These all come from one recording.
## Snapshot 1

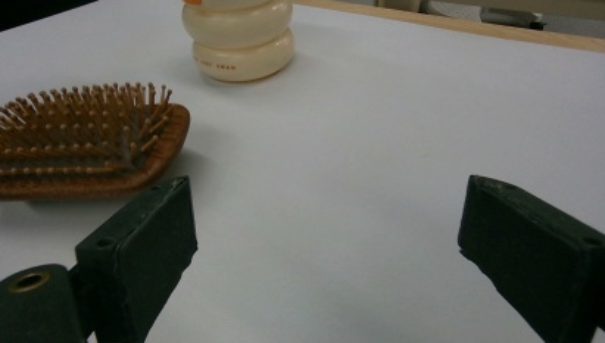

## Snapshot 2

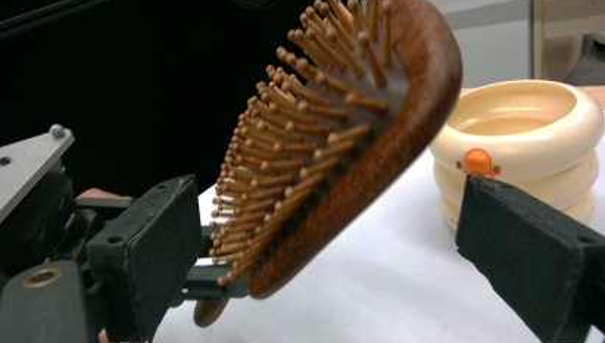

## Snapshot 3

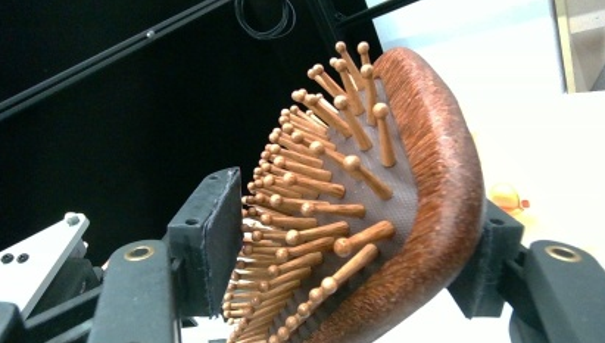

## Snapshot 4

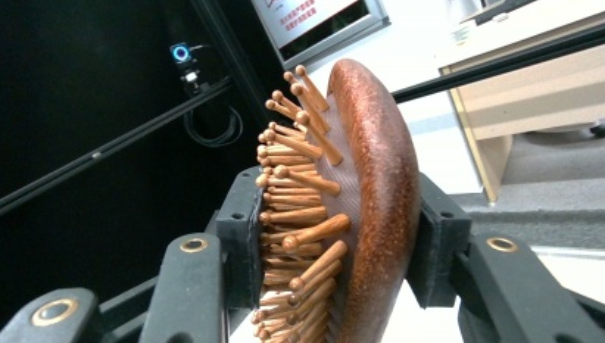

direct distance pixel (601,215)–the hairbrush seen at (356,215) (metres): 1.502
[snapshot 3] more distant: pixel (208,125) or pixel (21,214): pixel (208,125)
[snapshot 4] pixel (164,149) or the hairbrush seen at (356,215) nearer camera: hairbrush seen at (356,215)
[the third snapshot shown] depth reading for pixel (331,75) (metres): 1.578
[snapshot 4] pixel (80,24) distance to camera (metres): 1.123
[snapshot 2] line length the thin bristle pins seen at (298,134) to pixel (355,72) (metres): 0.027
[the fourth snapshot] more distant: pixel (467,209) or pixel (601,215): pixel (467,209)
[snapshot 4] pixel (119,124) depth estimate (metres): 1.203
